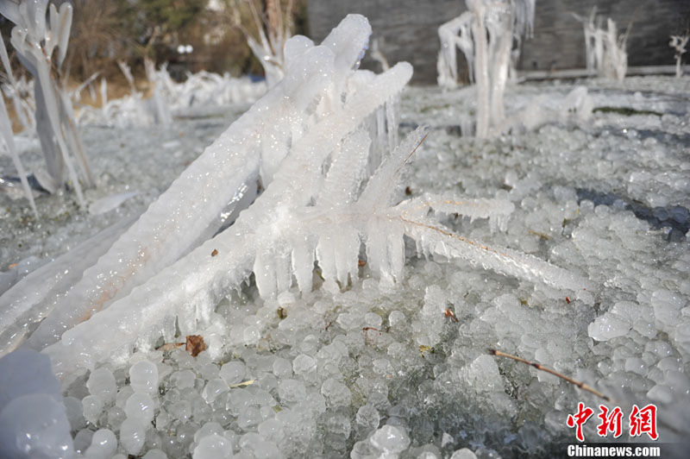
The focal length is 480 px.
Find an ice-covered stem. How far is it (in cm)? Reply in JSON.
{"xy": [231, 248], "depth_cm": 39.4}
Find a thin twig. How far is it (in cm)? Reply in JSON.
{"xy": [553, 373], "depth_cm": 32.1}
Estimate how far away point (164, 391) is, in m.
0.362
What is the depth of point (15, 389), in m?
0.288
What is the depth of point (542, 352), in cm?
35.3
